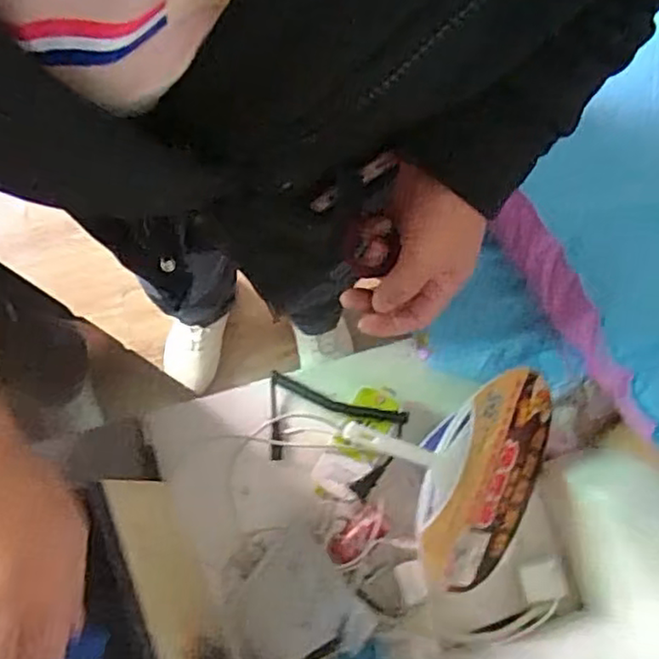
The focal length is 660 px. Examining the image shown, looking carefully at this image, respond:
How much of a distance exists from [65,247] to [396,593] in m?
1.01

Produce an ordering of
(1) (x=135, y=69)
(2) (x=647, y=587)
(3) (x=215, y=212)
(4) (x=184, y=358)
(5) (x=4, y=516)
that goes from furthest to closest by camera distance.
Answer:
(4) (x=184, y=358), (2) (x=647, y=587), (3) (x=215, y=212), (5) (x=4, y=516), (1) (x=135, y=69)

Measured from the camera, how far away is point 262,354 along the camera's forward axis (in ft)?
4.39

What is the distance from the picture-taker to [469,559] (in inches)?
25.99

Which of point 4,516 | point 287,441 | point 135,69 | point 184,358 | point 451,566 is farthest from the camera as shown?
point 184,358

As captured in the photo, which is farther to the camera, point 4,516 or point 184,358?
point 184,358

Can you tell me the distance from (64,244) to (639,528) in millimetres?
1197

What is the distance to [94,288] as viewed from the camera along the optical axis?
1.34 meters

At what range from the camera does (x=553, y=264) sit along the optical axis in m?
0.66

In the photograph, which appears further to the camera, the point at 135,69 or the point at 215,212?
the point at 215,212

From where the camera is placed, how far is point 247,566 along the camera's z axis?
697 mm

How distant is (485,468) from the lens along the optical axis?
640mm

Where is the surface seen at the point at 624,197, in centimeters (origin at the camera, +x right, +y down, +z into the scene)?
(28.1, -12.5, 62.5)

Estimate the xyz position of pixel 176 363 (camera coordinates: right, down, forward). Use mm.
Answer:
(-276, 62, 1205)

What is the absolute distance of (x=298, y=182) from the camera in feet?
1.49

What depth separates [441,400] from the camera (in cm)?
73.2

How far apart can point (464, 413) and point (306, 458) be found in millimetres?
202

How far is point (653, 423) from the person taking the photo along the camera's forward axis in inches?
22.35

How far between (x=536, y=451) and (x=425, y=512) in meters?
0.18

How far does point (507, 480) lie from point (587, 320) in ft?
0.59

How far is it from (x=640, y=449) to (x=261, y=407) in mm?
386

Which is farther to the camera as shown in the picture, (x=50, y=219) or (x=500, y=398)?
(x=50, y=219)

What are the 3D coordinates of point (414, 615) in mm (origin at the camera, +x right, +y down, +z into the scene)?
(85, 287, 658)
